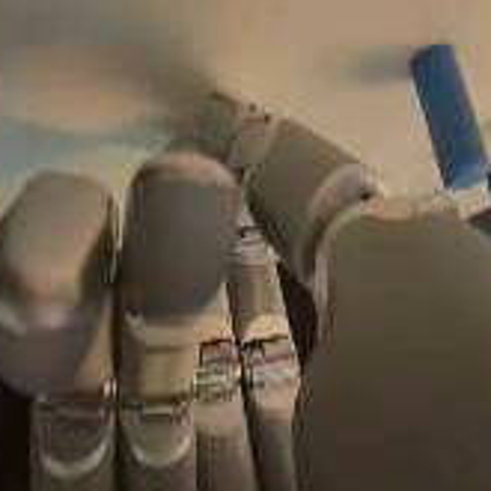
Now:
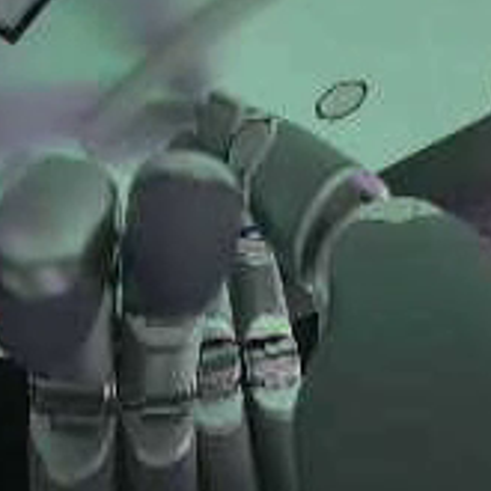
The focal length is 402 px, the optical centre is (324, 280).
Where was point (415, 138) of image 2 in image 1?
out of view
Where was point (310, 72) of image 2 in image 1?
out of view
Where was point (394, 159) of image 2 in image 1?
out of view
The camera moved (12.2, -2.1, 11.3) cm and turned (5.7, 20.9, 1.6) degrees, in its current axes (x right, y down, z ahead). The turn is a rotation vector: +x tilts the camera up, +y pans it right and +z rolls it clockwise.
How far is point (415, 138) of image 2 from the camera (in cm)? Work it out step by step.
Same point in image 1: out of view, so can't triangulate
Estimated depth ≈ 22.2 cm
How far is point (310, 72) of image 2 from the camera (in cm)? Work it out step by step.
Same point in image 1: out of view, so can't triangulate
Estimated depth ≈ 13.5 cm
